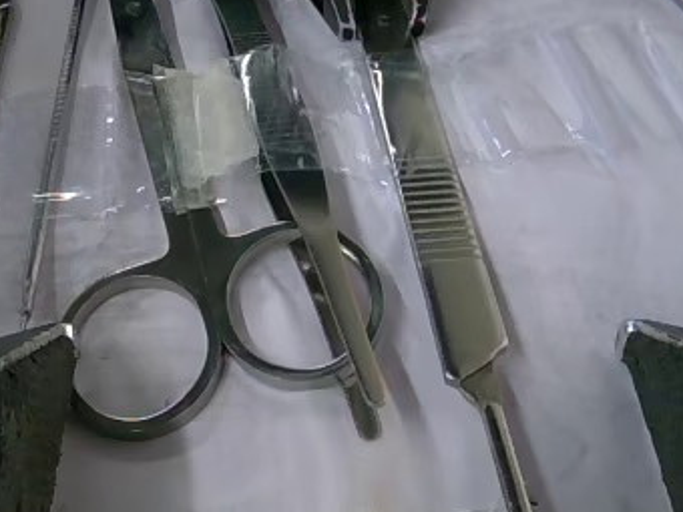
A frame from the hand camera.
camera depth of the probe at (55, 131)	5.2 inches
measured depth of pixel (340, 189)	5.0 inches
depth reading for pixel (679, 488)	3.6 inches
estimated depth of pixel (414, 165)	5.2 inches
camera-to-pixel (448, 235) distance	4.7 inches
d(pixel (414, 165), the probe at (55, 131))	2.4 inches
